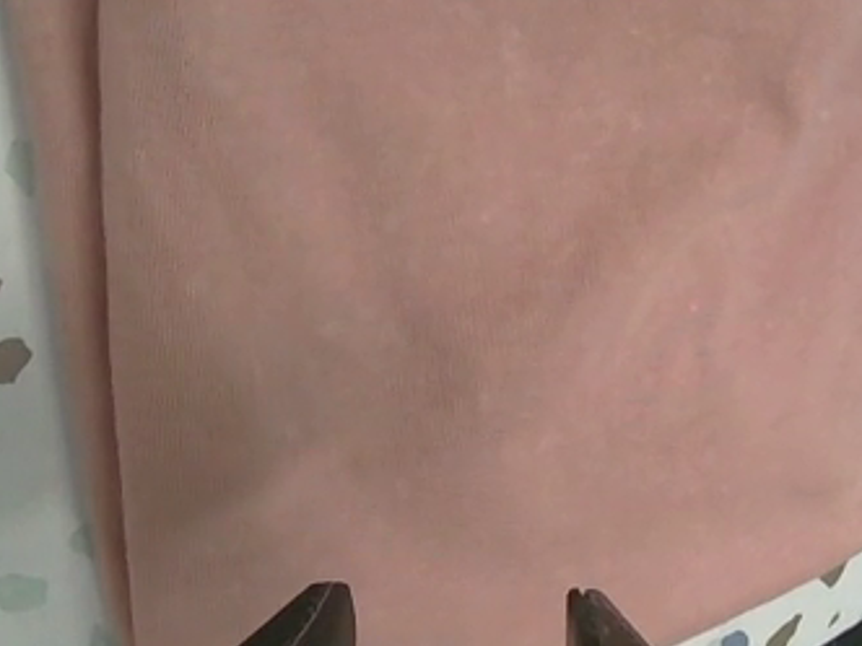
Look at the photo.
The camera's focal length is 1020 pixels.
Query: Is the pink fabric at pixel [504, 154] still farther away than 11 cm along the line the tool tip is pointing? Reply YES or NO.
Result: NO
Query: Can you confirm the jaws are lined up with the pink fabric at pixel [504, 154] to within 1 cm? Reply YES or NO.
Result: NO
